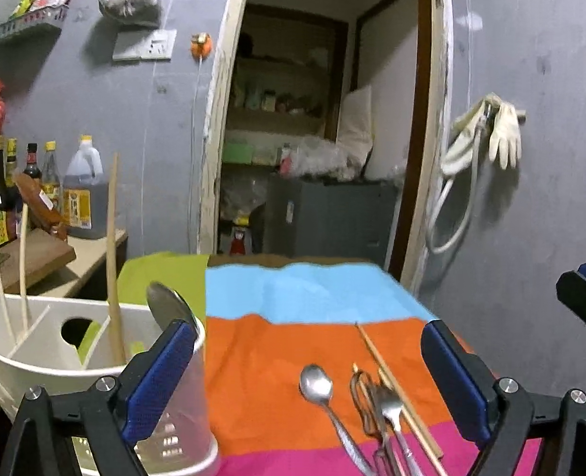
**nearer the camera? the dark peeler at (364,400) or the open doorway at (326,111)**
the dark peeler

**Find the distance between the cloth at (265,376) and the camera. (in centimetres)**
27.8 centimetres

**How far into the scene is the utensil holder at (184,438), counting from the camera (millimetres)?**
140 millimetres

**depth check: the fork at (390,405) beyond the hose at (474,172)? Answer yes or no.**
no

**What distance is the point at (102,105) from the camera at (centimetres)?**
58.9 centimetres

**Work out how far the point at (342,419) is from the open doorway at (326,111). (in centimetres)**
206.5 centimetres

